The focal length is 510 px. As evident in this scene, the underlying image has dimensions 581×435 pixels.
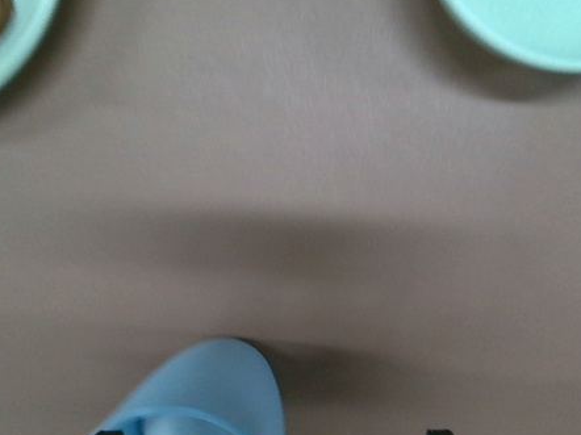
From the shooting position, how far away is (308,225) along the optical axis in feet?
0.877

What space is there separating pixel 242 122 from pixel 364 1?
8.4 cm

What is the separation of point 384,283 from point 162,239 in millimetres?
120

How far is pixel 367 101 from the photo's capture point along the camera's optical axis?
258 millimetres

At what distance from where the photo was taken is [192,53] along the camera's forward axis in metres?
0.259

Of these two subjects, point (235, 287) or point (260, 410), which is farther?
point (235, 287)

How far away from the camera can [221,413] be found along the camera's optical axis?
18.2 centimetres

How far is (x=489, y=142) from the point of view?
25.7 centimetres

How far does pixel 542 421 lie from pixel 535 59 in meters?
0.197

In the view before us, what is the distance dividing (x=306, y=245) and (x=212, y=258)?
0.051 metres

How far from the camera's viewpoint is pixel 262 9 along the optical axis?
0.837ft

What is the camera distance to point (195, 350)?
0.848 ft

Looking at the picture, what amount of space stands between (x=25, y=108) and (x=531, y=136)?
258mm

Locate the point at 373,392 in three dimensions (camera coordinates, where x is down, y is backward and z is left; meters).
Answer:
(0.098, -0.277, -0.047)

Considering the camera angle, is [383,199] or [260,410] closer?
[260,410]

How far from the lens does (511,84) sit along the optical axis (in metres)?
0.253

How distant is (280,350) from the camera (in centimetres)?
27.7

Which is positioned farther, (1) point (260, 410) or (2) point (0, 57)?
(2) point (0, 57)

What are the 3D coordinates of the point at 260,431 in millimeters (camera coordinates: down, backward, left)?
(81, -188, 11)

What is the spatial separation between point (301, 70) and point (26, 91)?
5.49 inches

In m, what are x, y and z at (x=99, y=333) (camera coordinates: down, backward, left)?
(0.064, -0.280, 0.105)
